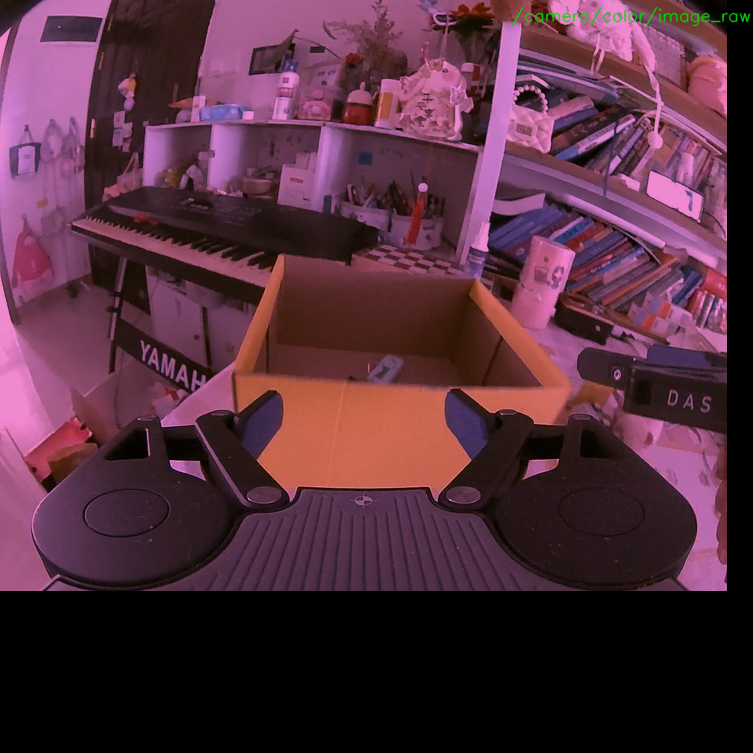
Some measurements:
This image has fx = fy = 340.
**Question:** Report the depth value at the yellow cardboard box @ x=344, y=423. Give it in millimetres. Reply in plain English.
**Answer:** Somewhere near 201 mm.

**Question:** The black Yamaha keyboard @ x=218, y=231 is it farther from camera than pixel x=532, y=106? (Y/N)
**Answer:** Y.

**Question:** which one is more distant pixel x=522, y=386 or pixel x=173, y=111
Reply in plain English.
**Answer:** My answer is pixel x=173, y=111.

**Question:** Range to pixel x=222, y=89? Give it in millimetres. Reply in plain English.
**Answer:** Around 1028 mm.

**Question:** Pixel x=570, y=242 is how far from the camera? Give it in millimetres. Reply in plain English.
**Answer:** About 671 mm from the camera.

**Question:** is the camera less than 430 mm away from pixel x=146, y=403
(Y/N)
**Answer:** N.

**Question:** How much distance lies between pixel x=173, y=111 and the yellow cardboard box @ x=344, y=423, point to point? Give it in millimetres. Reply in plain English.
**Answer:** Best guess: 1569 mm.

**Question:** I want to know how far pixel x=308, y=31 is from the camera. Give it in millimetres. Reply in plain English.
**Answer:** I'd estimate 834 mm.

